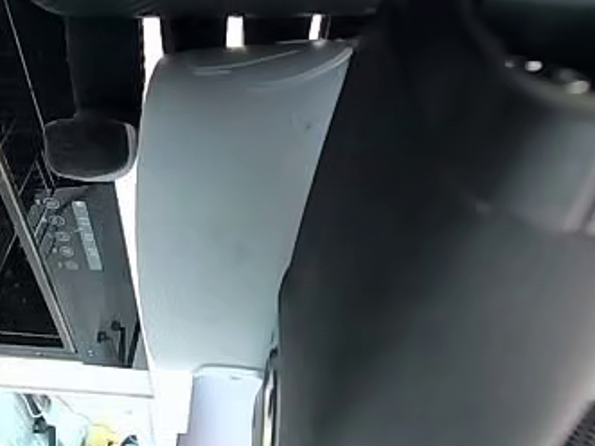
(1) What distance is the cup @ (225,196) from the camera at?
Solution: 90 millimetres
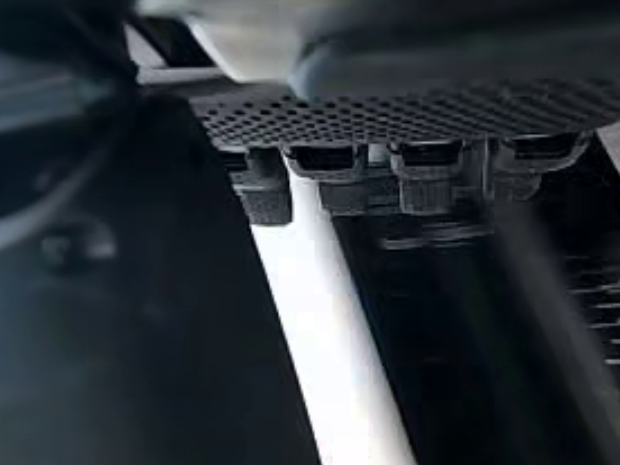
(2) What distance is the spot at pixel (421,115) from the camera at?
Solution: 85 millimetres
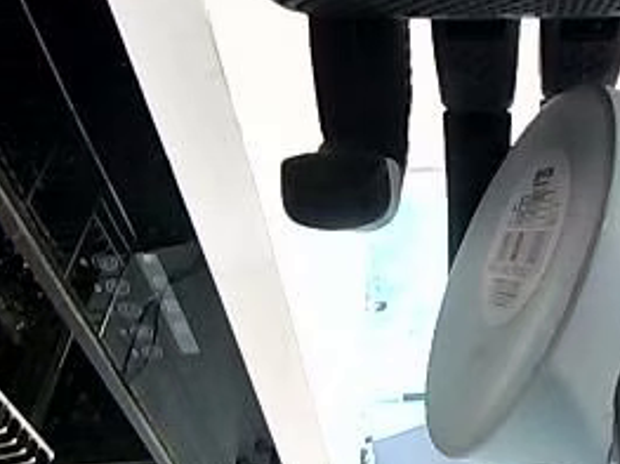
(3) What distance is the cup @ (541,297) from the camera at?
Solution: 88 millimetres
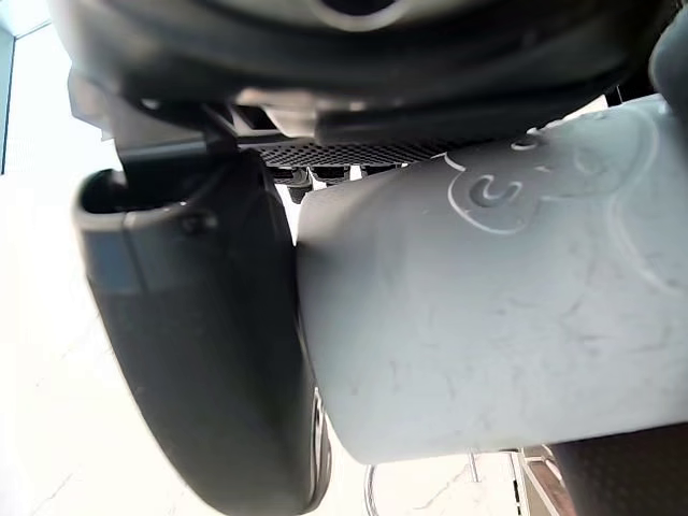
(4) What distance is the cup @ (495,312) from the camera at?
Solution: 58 millimetres
